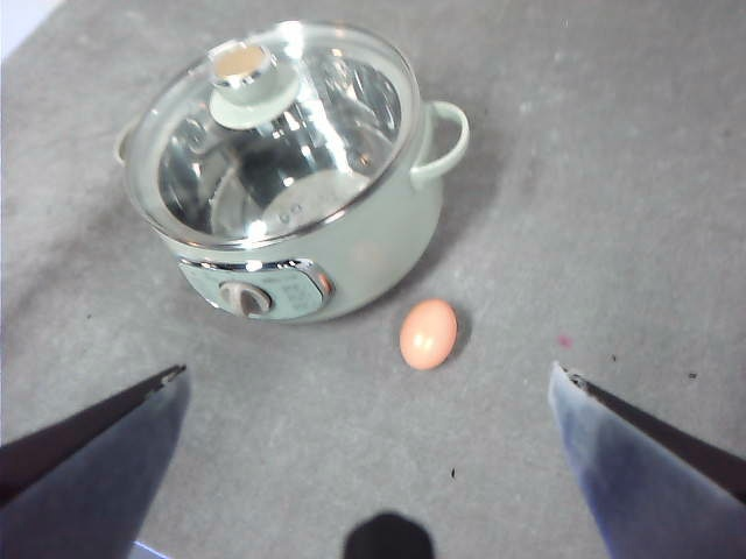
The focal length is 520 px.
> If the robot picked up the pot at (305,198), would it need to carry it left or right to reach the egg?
right
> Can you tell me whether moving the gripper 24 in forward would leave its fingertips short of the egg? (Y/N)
N
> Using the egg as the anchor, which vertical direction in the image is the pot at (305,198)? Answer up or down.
up
